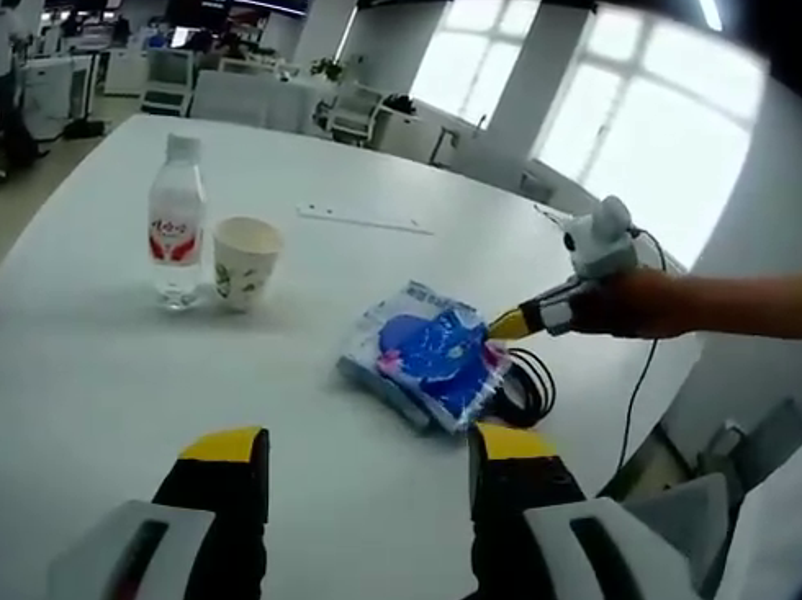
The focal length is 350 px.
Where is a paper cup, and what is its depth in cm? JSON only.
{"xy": [241, 267], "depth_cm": 31.0}
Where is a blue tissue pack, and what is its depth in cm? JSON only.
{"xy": [419, 352], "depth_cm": 35.1}
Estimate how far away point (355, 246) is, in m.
0.550
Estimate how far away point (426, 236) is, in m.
0.686
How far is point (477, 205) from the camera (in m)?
1.071
